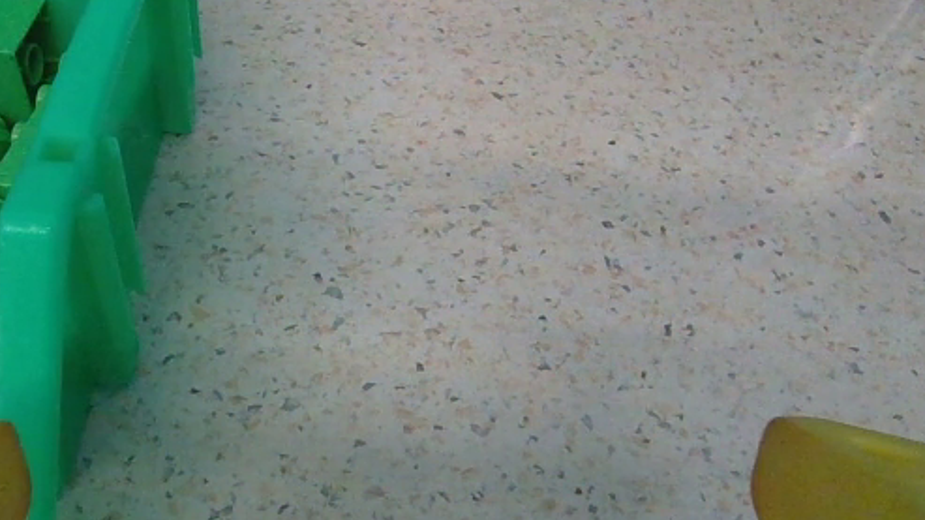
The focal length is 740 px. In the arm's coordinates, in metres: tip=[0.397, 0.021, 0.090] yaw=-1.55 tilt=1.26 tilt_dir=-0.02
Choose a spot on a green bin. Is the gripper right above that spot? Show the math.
Green bin: at (96, 198)
Spot straight below the gripper: below the image
Offset right in the image ≈ -0.051 m
Offset up in the image ≈ 0.049 m
Image right, in the arm's axes = (cos(yaw), sin(yaw)) = (cos(-1.55), sin(-1.55)) = (0.021, -1.000)
Image up, in the arm's axes = (-sin(yaw), cos(yaw)) = (1.000, 0.021)
Move = offset right * image right + offset up * image up = -0.051 * (0.021, -1.000) + 0.049 * (1.000, 0.021) = (0.048, 0.052) m
Target = tip + move = (0.397, 0.021) + (0.048, 0.052) = (0.445, 0.073) m
Length of the move = sqrt(0.048^2 + 0.052^2) = 0.071 m
Lined up (within 0.02 m)? 0.071 >= 0.02, so no
